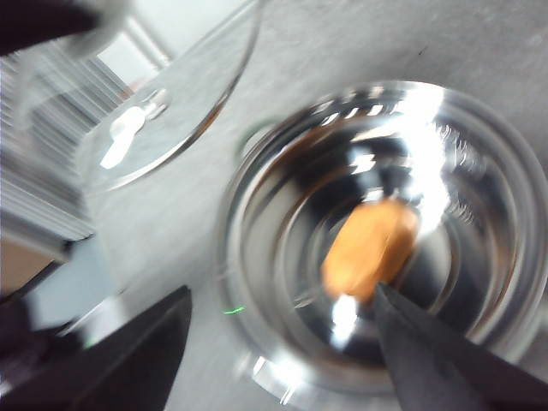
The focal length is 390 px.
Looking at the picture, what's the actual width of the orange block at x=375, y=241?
0.058 m.
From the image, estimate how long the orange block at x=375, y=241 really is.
0.091 m.
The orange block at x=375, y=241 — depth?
0.299 m.
